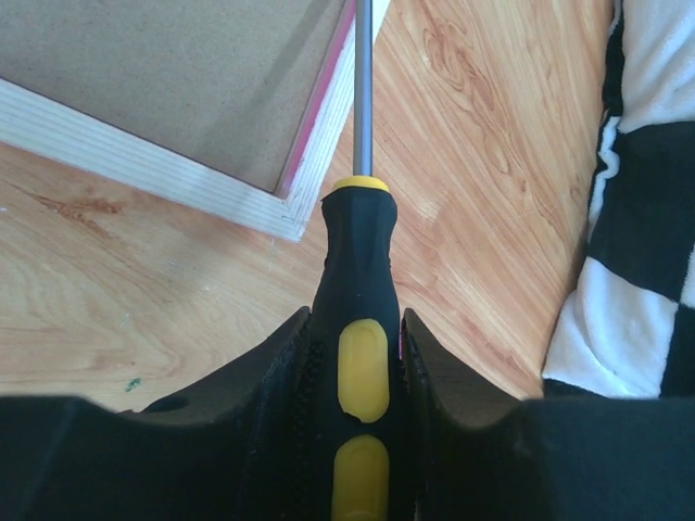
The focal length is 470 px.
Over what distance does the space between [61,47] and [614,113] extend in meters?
0.429

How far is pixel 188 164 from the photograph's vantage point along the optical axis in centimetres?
16.7

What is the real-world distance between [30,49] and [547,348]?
0.478 m

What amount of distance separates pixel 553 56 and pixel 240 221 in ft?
0.889

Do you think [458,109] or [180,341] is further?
[458,109]

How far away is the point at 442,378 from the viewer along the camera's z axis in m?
0.089

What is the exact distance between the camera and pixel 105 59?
0.142 m

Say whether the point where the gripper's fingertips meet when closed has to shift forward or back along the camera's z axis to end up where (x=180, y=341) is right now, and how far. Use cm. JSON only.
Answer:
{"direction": "forward", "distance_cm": 3.5}

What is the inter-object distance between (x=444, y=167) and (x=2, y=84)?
0.681 ft

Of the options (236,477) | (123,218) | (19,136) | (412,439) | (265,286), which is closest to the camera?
(236,477)

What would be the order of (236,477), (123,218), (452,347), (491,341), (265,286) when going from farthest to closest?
(491,341) → (452,347) → (265,286) → (123,218) → (236,477)

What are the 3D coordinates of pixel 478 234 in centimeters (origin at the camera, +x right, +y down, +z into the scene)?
(9.1, -1.8, 31.9)

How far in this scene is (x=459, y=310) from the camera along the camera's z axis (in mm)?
328

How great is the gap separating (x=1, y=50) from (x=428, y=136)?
0.612 ft

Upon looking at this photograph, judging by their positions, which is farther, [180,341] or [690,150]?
[690,150]

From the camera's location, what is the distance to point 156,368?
18.0cm

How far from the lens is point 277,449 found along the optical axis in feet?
0.301

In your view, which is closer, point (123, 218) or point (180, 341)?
point (123, 218)

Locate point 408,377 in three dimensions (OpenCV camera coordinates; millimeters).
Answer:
(14, 26, 104)

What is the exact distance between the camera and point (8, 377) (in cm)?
14.7

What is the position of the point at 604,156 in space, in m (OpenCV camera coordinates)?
(0.244, -0.098, 0.426)

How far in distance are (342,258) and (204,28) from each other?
0.103 m

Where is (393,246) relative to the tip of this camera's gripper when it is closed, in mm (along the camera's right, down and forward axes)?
(23, -26, 109)

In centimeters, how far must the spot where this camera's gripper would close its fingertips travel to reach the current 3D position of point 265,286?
6.8

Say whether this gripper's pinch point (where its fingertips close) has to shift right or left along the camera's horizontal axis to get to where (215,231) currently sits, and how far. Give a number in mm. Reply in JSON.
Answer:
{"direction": "left", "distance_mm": 53}

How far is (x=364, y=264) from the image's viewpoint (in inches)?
4.24

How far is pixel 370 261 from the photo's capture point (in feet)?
0.355
